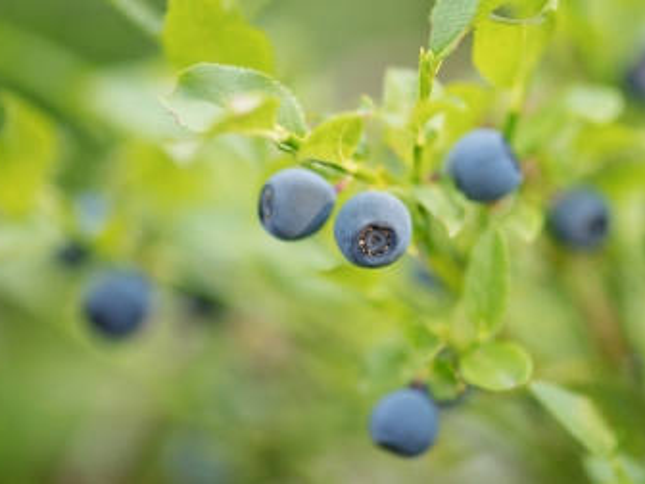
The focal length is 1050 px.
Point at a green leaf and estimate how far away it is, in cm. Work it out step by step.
Pixel: (227, 98)
Edge pixels: (162, 96), (302, 112)
Size in pixels = sqrt((302 - 162)^2 + (112 - 96)^2) = 141 px
True size: about 1.5 cm
Depth = focal length * true size / size in pixels = 1050 * 1.5 / 141 = 11.2 cm
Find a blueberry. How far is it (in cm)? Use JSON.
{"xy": [373, 229], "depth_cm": 11.7}
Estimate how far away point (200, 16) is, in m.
0.125
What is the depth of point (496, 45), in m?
0.128
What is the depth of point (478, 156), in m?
0.126
